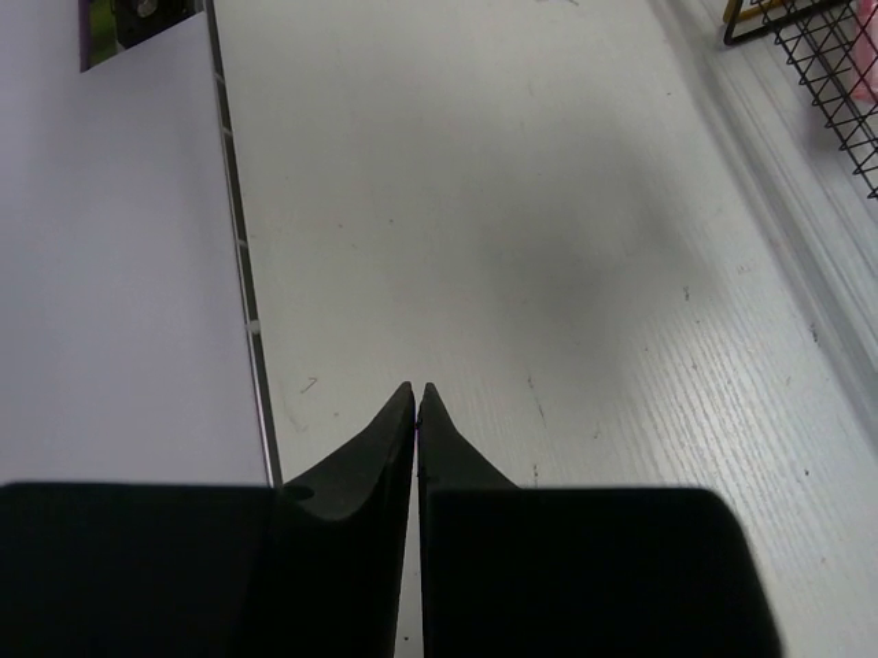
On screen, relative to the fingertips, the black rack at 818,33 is higher.
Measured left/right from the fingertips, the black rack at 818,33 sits 21.6 cm right.
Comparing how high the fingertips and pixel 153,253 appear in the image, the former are lower.
